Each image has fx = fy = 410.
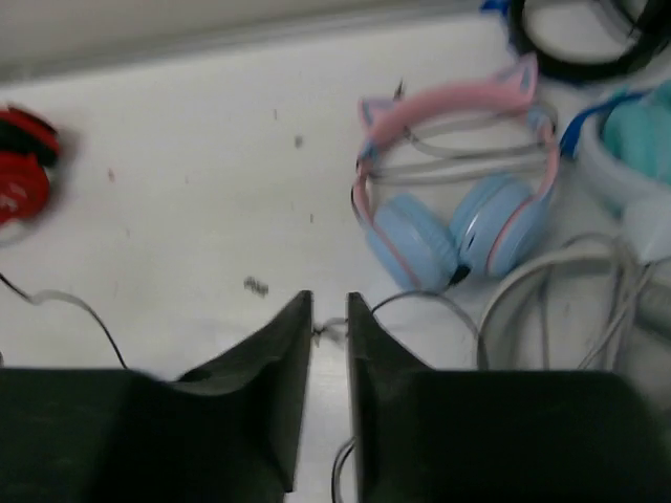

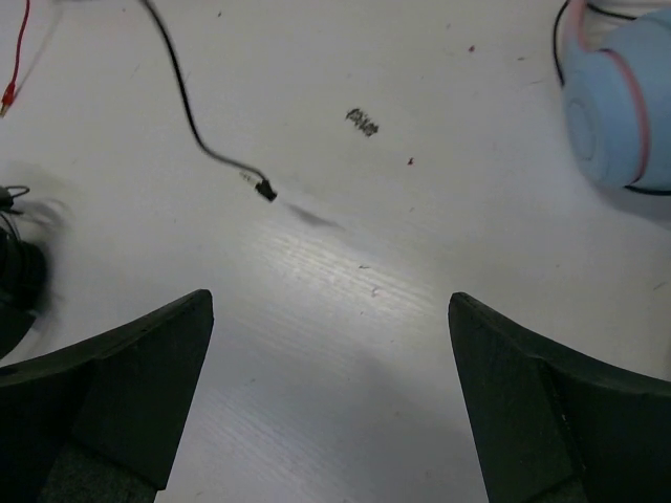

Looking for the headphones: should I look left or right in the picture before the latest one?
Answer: right
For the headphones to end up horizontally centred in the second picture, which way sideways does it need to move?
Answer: left
